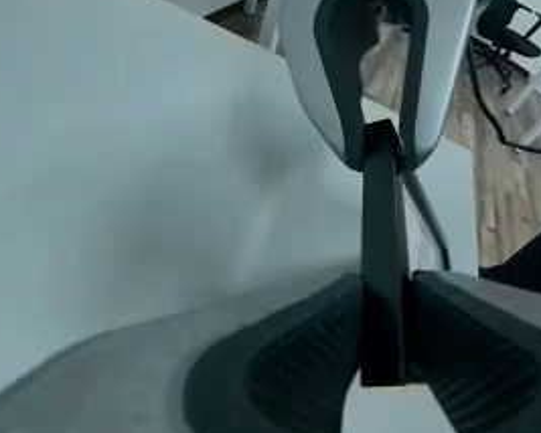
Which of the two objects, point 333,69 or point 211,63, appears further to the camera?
point 211,63

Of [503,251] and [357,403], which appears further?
[503,251]

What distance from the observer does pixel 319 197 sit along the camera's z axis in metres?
0.260

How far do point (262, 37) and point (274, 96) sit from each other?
79.1 centimetres

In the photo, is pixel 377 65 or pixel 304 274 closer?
pixel 304 274

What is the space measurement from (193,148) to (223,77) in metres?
0.092

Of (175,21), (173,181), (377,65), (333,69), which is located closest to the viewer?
(333,69)

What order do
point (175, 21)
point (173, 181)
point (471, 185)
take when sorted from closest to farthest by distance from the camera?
point (173, 181)
point (471, 185)
point (175, 21)

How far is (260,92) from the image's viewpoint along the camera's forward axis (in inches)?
11.86

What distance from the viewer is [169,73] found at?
289mm

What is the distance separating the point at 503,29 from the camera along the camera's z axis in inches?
68.77

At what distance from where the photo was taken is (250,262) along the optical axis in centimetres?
22.5

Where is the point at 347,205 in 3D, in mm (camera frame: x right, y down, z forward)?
(64, -8, 261)

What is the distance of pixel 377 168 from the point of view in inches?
4.81

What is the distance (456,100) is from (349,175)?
6.642 ft

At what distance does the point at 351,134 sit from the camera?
130mm

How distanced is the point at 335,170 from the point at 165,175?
142 millimetres

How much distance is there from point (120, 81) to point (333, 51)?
22.4 centimetres

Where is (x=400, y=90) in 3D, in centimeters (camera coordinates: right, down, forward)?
(76.2, -76.3, 163.3)

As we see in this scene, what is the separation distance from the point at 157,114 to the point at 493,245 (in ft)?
4.695

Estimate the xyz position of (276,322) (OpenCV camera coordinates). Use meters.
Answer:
(0.001, 0.029, 0.087)

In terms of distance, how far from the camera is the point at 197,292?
8.27 inches

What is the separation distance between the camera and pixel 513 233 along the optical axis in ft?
4.000
